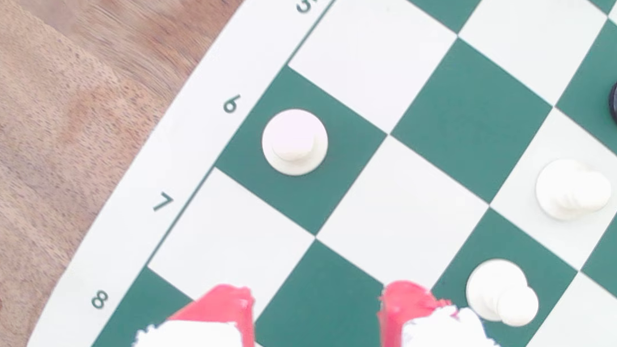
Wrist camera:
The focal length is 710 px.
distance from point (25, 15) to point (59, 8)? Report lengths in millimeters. 13mm
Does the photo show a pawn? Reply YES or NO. YES
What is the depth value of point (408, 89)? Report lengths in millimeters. 206mm
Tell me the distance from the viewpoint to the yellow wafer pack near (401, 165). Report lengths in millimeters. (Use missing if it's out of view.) missing
